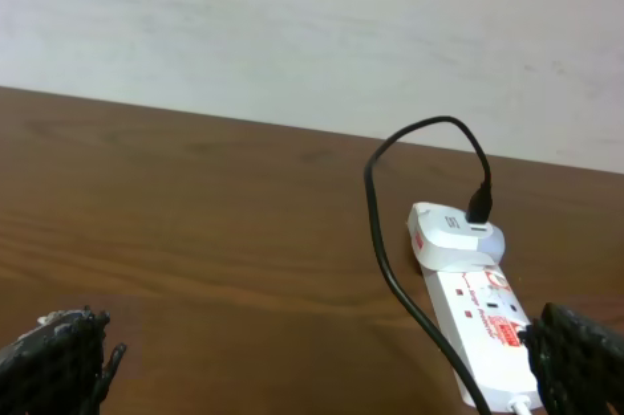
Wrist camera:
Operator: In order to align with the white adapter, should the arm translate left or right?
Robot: Right
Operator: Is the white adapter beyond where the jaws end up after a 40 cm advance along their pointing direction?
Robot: No
